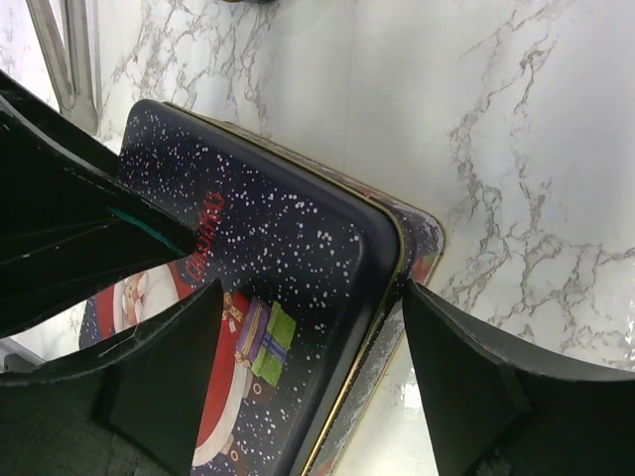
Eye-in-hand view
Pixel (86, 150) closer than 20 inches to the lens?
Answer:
yes
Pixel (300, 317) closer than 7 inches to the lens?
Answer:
yes
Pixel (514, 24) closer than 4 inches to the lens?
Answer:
no
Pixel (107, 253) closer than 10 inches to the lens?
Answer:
yes
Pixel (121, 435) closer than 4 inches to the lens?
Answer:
yes
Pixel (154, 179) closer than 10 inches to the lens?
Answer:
yes
